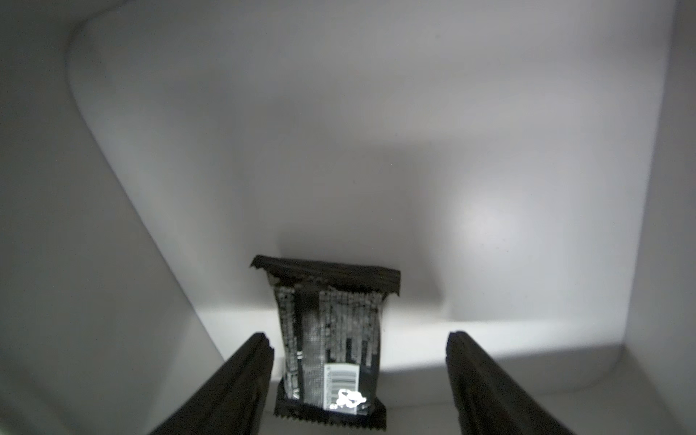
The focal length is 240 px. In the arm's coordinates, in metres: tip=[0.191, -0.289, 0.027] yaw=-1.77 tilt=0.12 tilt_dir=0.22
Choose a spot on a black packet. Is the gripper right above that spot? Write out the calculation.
Black packet: at (330, 296)
Spot straight below the gripper: (352, 337)
Offset right in the picture ≈ -0.009 m
Offset up in the picture ≈ 0.020 m
Picture right, in the arm's axes = (cos(yaw), sin(yaw)) = (cos(-1.77), sin(-1.77)) = (-0.198, -0.980)
Picture up, in the arm's axes = (-sin(yaw), cos(yaw)) = (0.980, -0.198)
Move = offset right · picture right + offset up · picture up = -0.009 · (-0.198, -0.980) + 0.020 · (0.980, -0.198) = (0.021, 0.005) m
Goal = tip + move = (0.191, -0.289) + (0.021, 0.005) = (0.212, -0.284) m
Distance to move = √(0.021² + 0.005²) = 0.022 m
Lined up (within 0.02 m)? 0.022 ≥ 0.02, so no
